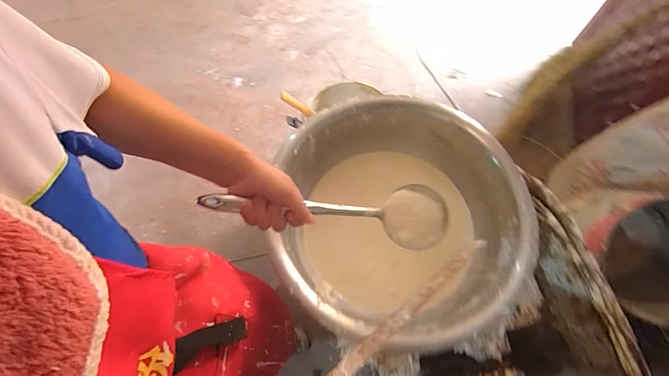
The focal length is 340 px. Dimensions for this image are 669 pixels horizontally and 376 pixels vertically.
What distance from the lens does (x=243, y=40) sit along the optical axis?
6.249 ft

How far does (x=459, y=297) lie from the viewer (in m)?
0.704

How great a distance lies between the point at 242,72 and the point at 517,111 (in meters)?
1.374

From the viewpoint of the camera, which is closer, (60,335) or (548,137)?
(60,335)

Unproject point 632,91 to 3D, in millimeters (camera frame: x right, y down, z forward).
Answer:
(1136, -368, 1316)

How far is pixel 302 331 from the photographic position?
1.238 m

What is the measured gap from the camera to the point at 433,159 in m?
0.814

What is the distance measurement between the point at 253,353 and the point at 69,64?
0.515m

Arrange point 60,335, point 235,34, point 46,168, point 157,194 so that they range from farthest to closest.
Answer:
1. point 235,34
2. point 157,194
3. point 46,168
4. point 60,335

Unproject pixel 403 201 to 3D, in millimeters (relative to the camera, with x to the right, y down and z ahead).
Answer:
(102, 19, 508)

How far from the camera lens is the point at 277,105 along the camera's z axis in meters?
1.707

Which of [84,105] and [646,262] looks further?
[646,262]

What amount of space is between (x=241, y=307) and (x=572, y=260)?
0.656 metres

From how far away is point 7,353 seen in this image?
133 mm

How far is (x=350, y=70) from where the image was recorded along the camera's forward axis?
1814 millimetres

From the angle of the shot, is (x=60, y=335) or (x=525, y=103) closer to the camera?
(x=60, y=335)

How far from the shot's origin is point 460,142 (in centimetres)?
74.2

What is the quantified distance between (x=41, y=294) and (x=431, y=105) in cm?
71.8

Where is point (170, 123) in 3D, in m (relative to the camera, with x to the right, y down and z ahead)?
(-0.181, -0.071, 0.371)

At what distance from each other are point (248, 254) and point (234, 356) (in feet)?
2.857

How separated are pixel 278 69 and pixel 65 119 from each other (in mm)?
1725

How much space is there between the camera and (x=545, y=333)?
89.3 centimetres

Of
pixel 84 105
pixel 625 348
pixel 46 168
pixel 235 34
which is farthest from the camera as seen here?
pixel 235 34
